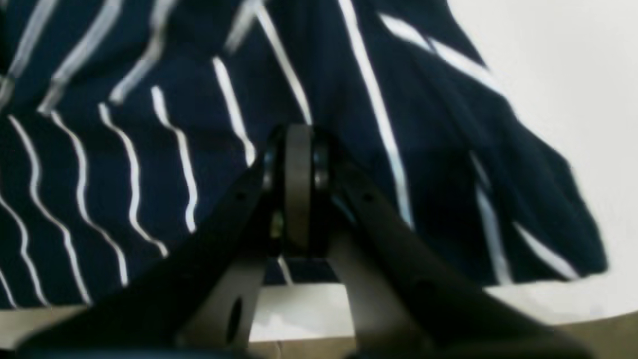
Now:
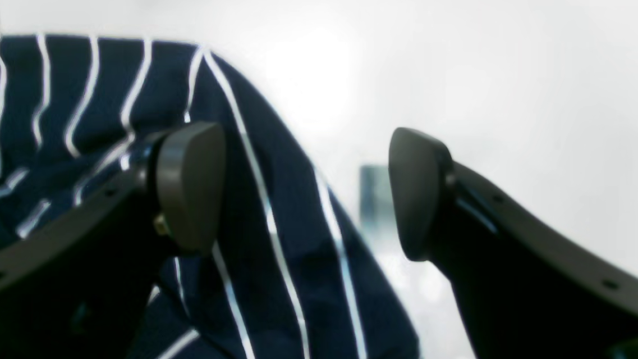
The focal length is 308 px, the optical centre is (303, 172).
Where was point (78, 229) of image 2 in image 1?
on the gripper
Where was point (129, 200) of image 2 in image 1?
on the gripper
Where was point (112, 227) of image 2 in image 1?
on the gripper
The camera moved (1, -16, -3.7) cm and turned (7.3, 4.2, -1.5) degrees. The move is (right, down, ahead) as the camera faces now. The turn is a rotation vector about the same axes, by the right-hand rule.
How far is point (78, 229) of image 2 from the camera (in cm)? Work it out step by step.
In image 1: it moves with the camera, so can't triangulate
Depth by eye ≈ 6.0 cm
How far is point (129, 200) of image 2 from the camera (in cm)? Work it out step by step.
In image 1: it moves with the camera, so can't triangulate
Depth by eye ≈ 7.0 cm
